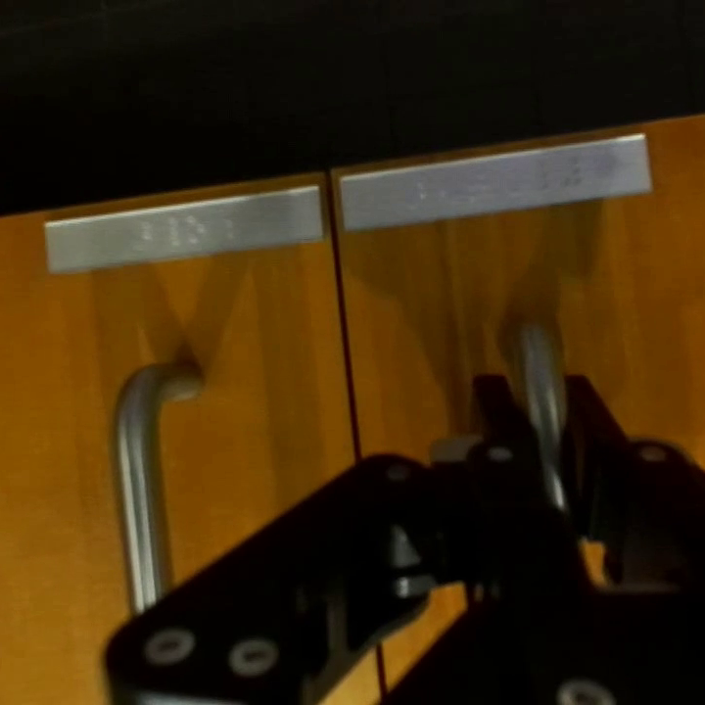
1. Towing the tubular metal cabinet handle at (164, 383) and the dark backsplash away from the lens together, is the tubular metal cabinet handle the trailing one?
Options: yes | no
yes
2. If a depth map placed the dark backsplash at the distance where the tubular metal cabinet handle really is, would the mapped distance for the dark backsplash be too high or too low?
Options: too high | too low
too low
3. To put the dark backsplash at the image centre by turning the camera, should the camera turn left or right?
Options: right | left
left
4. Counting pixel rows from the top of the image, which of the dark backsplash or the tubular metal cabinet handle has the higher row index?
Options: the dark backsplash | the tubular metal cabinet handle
the tubular metal cabinet handle
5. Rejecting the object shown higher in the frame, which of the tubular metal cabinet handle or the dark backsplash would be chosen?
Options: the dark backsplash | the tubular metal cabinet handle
the tubular metal cabinet handle
